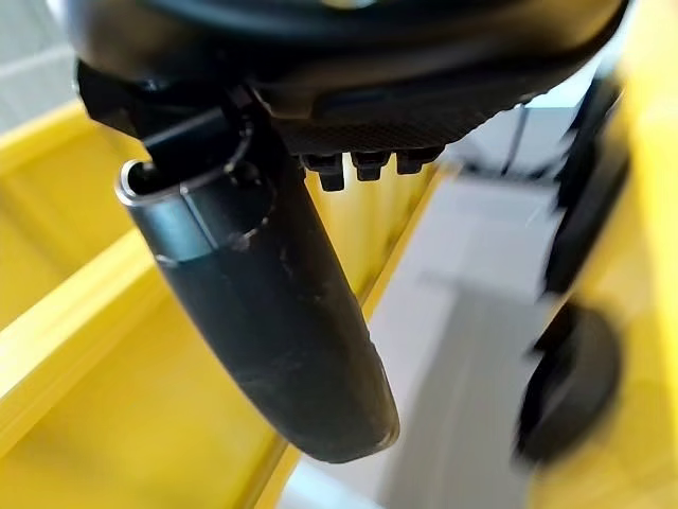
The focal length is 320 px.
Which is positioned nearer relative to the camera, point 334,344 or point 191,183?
point 191,183

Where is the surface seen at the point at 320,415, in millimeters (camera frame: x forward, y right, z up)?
(82, -5, -38)

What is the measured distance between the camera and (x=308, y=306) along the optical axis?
66 mm

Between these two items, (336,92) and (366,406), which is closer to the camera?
(336,92)

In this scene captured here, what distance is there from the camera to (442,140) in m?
0.073

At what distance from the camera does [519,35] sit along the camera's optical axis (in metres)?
0.045

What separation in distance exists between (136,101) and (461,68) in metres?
0.052

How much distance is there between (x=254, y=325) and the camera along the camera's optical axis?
0.063 meters

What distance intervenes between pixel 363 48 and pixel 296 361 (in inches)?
2.30

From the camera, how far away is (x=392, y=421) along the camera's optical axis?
101 mm

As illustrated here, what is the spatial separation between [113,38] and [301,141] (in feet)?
0.118

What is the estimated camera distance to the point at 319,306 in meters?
0.068

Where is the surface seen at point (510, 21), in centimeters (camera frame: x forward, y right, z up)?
(4.5, 2.4, 3.4)

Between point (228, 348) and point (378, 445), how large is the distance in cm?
6.1

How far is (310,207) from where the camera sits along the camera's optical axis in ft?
0.221

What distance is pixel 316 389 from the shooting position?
0.249 ft

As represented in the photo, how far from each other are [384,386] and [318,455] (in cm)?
2.8

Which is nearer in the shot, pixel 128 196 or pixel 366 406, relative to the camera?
pixel 128 196

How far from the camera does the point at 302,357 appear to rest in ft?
0.228

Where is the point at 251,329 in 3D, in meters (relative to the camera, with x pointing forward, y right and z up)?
(0.063, -0.017, -0.013)
